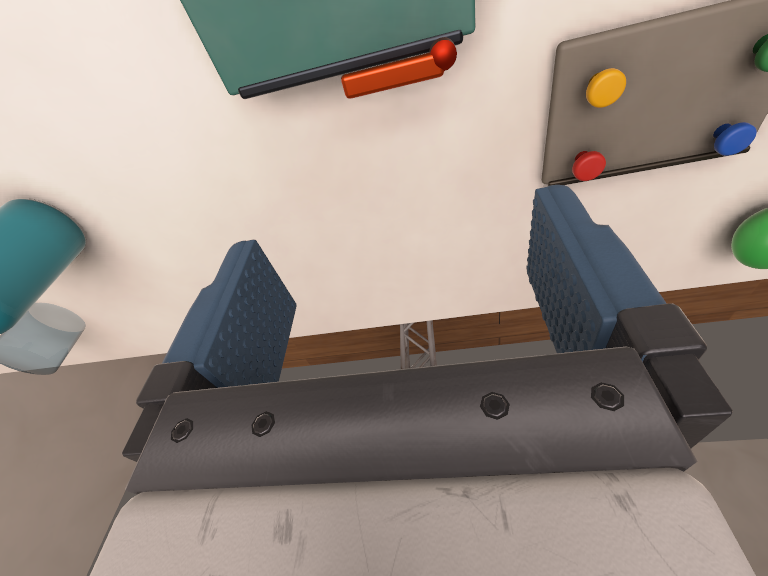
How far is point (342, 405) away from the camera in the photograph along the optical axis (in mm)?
66

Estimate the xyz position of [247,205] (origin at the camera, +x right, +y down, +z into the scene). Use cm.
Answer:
(-18.2, -11.0, 46.7)

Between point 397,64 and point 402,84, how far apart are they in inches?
0.56

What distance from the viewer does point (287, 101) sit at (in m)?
0.370

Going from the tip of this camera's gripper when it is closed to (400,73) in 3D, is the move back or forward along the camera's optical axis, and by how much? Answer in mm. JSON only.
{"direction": "forward", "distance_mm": 137}

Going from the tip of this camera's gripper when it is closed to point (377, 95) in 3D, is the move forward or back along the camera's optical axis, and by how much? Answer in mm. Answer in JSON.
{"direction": "forward", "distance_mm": 234}

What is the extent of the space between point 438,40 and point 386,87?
0.049 meters

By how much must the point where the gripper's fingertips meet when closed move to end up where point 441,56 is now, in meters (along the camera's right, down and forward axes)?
(0.038, -0.158, 0.127)

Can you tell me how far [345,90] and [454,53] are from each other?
0.086 m

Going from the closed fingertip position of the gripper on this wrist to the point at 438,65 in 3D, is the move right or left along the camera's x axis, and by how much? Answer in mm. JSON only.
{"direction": "right", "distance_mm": 36}

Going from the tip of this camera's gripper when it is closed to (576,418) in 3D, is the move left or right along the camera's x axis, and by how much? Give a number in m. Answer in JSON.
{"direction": "right", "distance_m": 0.026}

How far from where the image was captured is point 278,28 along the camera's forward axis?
0.278 meters

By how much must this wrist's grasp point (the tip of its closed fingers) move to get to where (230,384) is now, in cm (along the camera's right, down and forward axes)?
(-4.9, 4.0, -3.1)

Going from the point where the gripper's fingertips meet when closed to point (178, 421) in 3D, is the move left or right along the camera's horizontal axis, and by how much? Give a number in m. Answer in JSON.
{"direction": "left", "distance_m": 0.047}

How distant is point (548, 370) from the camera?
0.062 m

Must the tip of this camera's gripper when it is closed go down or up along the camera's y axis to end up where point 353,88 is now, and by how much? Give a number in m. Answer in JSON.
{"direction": "up", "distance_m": 0.145}

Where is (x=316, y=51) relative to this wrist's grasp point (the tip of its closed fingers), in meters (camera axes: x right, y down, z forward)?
(-0.061, -0.184, 0.159)

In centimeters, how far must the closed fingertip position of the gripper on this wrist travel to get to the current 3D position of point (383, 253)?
39.7

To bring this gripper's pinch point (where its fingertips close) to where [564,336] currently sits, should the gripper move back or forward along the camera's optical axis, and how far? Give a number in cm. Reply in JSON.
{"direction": "back", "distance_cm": 3.2}

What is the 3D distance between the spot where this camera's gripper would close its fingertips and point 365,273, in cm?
42.9
